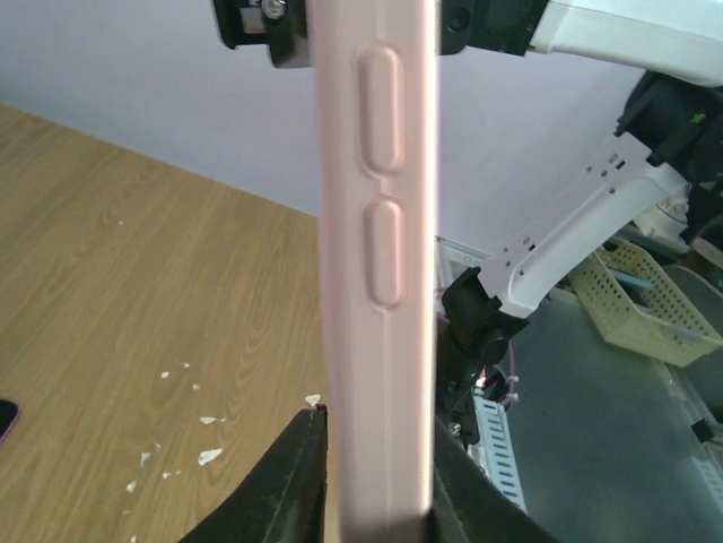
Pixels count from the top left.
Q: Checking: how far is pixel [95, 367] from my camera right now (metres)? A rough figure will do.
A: 0.40
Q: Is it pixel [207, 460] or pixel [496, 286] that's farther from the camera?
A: pixel [496, 286]
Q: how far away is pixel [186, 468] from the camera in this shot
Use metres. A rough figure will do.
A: 0.37
